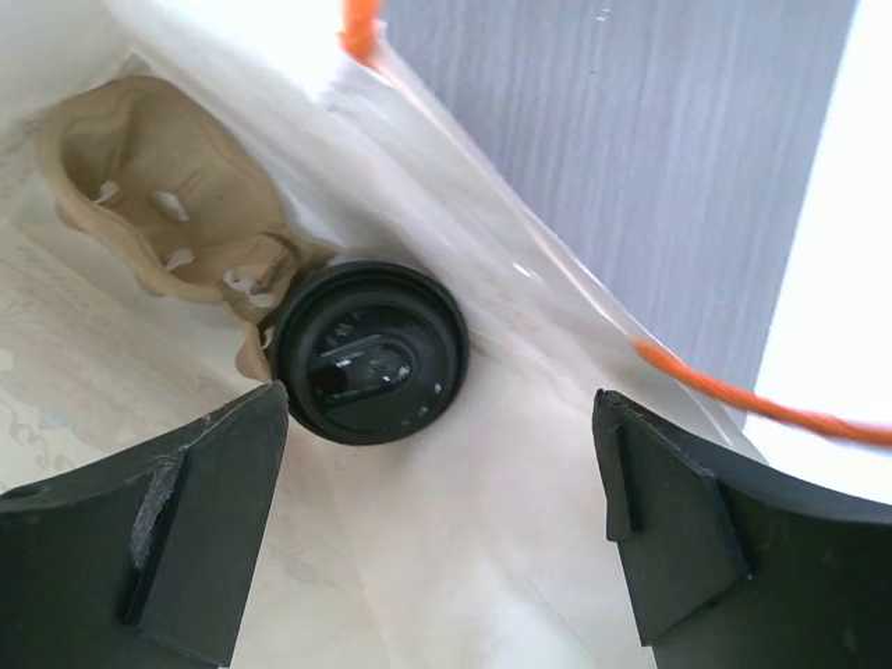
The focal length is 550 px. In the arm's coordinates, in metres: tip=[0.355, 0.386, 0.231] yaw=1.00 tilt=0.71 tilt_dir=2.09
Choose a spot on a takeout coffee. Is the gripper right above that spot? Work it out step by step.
Takeout coffee: at (367, 351)
Going straight down, the gripper lands at: (361, 323)
Error right in the image ≈ 0.002 m
Error up in the image ≈ -0.013 m
Image right, in the arm's axes = (cos(yaw), sin(yaw)) = (cos(1.00), sin(1.00)) = (0.540, 0.841)
Image up, in the arm's axes = (-sin(yaw), cos(yaw)) = (-0.841, 0.540)
Move = error right · image right + error up · image up = 0.002 · (0.540, 0.841) + (-0.013) · (-0.841, 0.540) = (0.012, -0.005) m
Target = tip + move = (0.355, 0.386) + (0.012, -0.005) = (0.367, 0.381) m
Distance to move = √(0.012² + (-0.005)²) = 0.013 m
Lined up (within 0.02 m)? 0.013 < 0.02, so yes
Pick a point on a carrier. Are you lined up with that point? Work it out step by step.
Carrier: at (154, 181)
Going straight down, the gripper lands at: (361, 323)
Error right in the image ≈ -0.084 m
Error up in the image ≈ 0.059 m
Image right, in the arm's axes = (cos(yaw), sin(yaw)) = (cos(1.00), sin(1.00)) = (0.540, 0.841)
Image up, in the arm's axes = (-sin(yaw), cos(yaw)) = (-0.841, 0.540)
Move = error right · image right + error up · image up = -0.084 · (0.540, 0.841) + 0.059 · (-0.841, 0.540) = (-0.095, -0.039) m
Target = tip + move = (0.355, 0.386) + (-0.095, -0.039) = (0.260, 0.347) m
Distance to move = √((-0.095)² + (-0.039)²) = 0.103 m
Lined up (within 0.02 m)? 0.103 ≥ 0.02, so no
